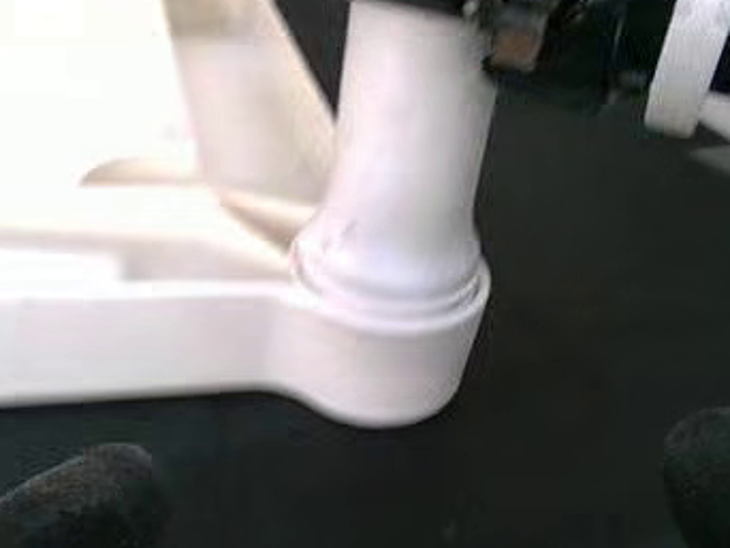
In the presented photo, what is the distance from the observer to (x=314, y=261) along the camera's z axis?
23.5cm

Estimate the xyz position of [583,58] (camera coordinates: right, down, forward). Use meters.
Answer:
(0.041, -0.040, 0.168)

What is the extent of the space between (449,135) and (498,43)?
0.038m

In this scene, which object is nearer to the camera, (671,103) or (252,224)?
(671,103)

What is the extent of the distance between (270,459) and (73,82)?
0.197 meters

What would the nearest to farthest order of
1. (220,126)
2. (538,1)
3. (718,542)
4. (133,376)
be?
(718,542)
(538,1)
(133,376)
(220,126)

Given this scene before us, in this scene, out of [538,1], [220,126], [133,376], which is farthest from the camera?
[220,126]

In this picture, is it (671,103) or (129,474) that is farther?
(671,103)

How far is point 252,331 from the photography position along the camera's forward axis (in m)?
0.240

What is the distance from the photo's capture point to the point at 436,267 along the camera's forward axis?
0.228m

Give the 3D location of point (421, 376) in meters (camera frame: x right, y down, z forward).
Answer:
(0.016, 0.028, 0.241)

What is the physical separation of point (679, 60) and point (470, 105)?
0.055m

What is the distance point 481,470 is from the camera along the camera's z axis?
0.782ft

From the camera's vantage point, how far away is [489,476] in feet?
0.775

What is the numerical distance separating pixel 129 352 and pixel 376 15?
0.348ft

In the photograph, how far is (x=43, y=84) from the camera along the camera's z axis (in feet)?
1.156

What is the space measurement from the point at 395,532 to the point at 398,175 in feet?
0.289

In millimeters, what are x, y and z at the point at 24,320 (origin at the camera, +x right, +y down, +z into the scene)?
(-83, 12, 219)

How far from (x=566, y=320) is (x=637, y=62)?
0.150m

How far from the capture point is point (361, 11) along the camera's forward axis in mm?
200

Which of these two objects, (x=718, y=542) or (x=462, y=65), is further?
(x=462, y=65)

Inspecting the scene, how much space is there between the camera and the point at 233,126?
0.345m

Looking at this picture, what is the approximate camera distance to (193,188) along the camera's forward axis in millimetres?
271
